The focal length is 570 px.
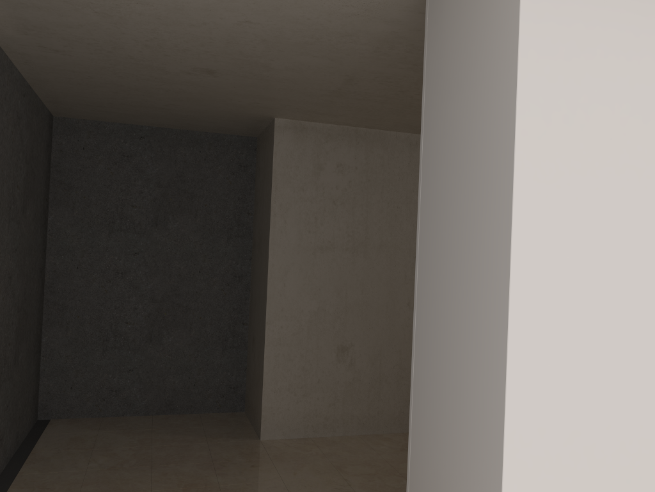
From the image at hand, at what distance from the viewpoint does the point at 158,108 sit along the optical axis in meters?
4.29

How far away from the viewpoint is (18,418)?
12.9 feet

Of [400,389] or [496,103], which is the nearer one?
[496,103]

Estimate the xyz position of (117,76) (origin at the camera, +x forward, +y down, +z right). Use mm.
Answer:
(3531, -1053, -1308)

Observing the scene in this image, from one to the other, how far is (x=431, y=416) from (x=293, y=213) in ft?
8.86

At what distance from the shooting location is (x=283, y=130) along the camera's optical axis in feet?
14.6

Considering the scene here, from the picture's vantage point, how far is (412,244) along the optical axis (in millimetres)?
4756

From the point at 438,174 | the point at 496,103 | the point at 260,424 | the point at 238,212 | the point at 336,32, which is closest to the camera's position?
the point at 496,103

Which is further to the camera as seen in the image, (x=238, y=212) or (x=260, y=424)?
(x=238, y=212)

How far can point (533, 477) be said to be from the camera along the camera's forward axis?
160 cm

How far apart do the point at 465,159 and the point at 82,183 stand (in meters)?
3.85

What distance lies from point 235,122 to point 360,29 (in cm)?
220

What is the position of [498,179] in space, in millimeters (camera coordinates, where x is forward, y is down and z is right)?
(1652, -195, 498)

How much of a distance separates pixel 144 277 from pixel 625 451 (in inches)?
160

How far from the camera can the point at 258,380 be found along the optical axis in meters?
4.58

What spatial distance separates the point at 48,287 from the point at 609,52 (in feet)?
14.5

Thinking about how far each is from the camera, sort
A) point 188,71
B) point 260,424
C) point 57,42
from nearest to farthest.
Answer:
point 57,42, point 188,71, point 260,424

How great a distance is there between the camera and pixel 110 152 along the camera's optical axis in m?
4.82

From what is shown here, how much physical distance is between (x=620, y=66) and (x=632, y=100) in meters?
0.11

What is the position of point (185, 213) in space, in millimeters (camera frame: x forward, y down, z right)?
(4997, -285, -1254)

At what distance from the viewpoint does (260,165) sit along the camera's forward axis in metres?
4.97

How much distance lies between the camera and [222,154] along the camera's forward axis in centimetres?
509

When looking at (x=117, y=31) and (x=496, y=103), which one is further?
(x=117, y=31)
